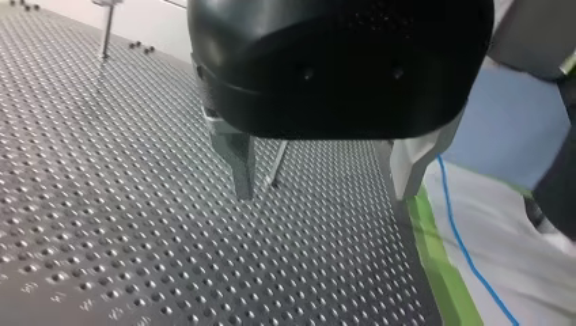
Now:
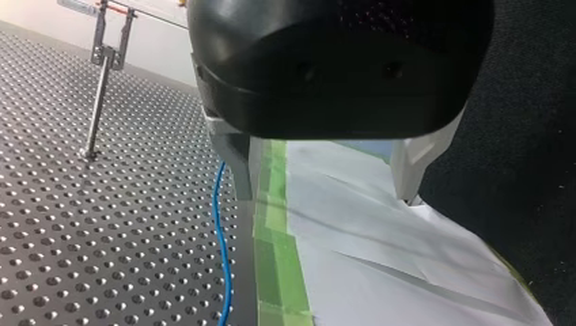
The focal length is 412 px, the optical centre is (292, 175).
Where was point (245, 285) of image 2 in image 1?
[432, 315]
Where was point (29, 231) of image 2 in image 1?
[258, 254]
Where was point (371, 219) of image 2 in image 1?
[516, 251]
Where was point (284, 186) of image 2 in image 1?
[431, 215]
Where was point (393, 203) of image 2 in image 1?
[530, 233]
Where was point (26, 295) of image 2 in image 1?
[276, 312]
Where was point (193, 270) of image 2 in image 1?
[387, 298]
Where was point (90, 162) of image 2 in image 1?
[276, 190]
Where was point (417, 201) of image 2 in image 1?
[552, 232]
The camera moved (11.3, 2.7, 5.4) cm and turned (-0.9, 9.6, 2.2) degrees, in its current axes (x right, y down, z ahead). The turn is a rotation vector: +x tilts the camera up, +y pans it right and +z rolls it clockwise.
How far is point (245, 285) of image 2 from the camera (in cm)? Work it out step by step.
In image 1: (432, 315)
Lens distortion: small
Without the rotation = (432, 315) rotated by (0.9, -9.6, -2.2) degrees = (363, 298)
Shift in x = 363 - 245 = 118 px
Pixels from centre = 363 - 292 = 71 px
Depth = (focal length × move right - pixels from centre × move ahead) / shift = (412 × 11.3 - 71 × 5.4) / 118 = (4655.6 - 383.4) / 118 = 4272.2 / 118 = 36.2 cm
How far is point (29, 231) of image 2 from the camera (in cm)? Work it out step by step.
In image 1: (258, 254)
Lens distortion: small
Without the rotation = (258, 254) rotated by (0.9, -9.6, -2.2) degrees = (190, 252)
Shift in x = 190 - 29 = 161 px
Pixels from centre = 190 - 292 = -102 px
Depth = (focal length × move right - pixels from centre × move ahead) / shift = (412 × 11.3 - (-102) × 5.4) / 161 = (4655.6 - (-550.8)) / 161 = 5206.4 / 161 = 32.3 cm
